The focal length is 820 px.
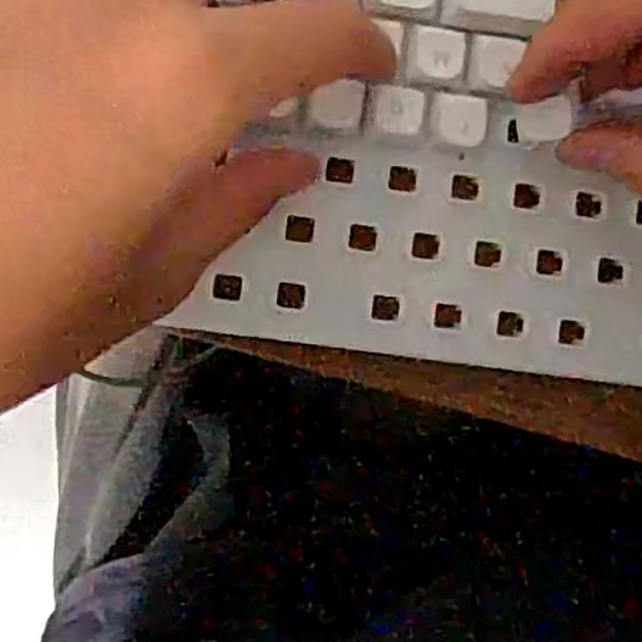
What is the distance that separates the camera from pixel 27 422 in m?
0.497

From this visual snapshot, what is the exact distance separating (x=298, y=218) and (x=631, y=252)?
102 mm

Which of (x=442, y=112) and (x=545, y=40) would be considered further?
(x=442, y=112)

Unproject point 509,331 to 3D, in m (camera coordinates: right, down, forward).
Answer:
(0.057, 0.002, 0.252)

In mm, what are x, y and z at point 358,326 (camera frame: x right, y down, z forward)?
(11, 1, 246)

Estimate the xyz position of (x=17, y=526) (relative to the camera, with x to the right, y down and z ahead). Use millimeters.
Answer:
(-178, 118, 486)

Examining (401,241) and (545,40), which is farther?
(401,241)

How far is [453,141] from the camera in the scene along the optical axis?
242 mm

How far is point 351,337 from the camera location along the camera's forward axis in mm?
246

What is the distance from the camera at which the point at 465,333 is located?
250mm

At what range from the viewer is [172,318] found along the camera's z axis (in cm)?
23.9

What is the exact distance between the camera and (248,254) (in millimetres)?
240

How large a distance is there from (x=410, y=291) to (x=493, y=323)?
1.06 inches

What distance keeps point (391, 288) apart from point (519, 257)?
4.0 centimetres

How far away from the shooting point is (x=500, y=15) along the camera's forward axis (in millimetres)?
233

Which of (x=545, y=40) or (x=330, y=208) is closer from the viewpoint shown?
(x=545, y=40)

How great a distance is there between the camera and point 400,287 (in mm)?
247

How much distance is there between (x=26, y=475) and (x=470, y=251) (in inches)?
13.68

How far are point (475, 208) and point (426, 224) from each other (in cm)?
1.6

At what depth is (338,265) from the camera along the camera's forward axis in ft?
0.799
